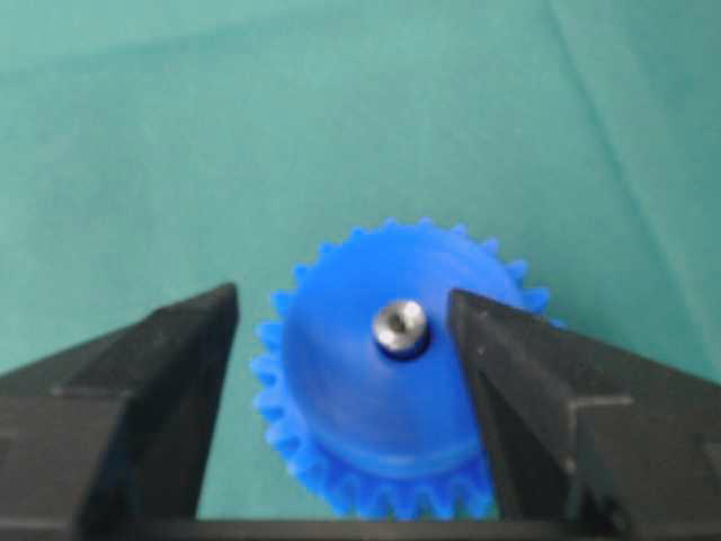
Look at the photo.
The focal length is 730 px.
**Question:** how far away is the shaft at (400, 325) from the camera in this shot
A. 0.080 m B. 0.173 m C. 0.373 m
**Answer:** B

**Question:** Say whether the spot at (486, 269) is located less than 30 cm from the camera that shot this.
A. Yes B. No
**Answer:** A

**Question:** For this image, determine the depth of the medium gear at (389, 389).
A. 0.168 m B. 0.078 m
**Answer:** A

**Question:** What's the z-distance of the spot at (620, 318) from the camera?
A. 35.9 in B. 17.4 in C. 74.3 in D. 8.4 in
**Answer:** D

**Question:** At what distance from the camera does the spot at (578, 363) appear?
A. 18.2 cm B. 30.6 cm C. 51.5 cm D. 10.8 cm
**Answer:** D

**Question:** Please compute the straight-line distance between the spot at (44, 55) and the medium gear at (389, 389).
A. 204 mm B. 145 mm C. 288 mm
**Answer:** A

